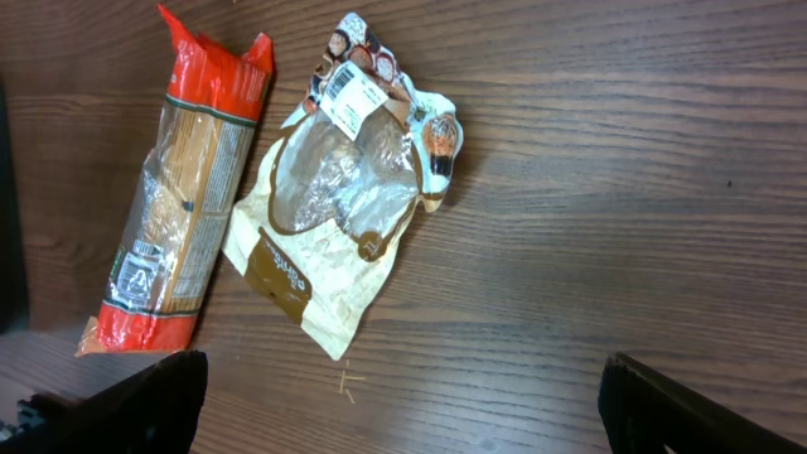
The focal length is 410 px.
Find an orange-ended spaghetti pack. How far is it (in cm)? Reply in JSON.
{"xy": [144, 322], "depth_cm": 34.6}
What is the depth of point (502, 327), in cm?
28.2
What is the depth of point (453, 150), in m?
0.251
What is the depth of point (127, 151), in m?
0.413
